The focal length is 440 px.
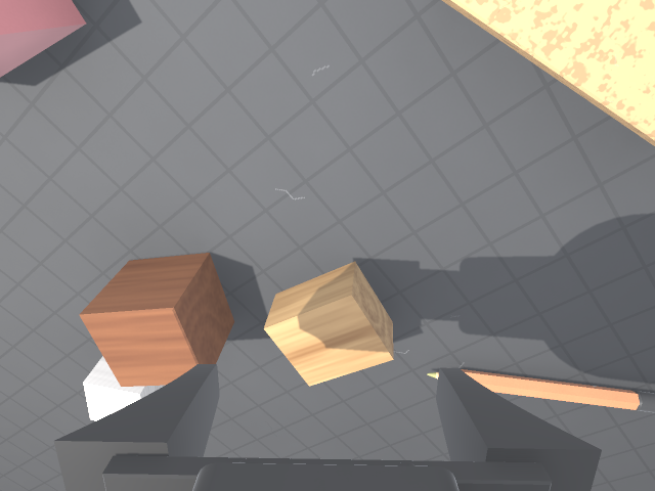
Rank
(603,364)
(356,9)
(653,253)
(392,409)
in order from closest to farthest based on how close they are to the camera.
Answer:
(356,9) < (653,253) < (603,364) < (392,409)

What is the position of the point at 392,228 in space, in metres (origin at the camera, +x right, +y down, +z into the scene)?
(0.028, -0.007, 0.186)

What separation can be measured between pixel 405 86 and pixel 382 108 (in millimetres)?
11

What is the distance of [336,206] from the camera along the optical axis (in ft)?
0.604

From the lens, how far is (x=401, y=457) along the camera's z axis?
0.266 meters

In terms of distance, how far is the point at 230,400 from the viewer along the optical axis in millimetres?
256

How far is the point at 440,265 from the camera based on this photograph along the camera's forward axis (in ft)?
0.634

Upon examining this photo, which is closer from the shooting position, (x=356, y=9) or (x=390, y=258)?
(x=356, y=9)

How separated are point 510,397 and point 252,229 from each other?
16.1 cm

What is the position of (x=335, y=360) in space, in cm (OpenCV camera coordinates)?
(0.3, 5.2, 19.5)

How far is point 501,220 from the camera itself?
0.179 m

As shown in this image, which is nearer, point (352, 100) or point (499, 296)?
point (352, 100)

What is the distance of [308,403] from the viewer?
25.0 centimetres

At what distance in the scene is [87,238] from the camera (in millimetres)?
207

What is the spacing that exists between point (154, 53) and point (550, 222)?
167 millimetres

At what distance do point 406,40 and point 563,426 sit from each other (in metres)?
0.215

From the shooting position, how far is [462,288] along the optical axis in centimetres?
19.8
